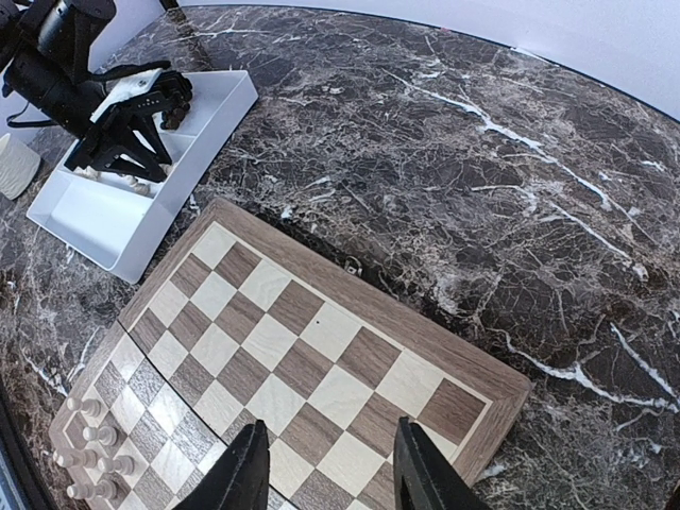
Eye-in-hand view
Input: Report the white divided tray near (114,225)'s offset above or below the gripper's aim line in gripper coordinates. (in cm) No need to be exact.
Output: down 4
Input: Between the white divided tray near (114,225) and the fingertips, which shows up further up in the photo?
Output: the white divided tray near (114,225)
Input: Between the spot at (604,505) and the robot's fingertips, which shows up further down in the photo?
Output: the spot at (604,505)
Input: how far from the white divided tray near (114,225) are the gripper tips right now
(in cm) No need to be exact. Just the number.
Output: 38
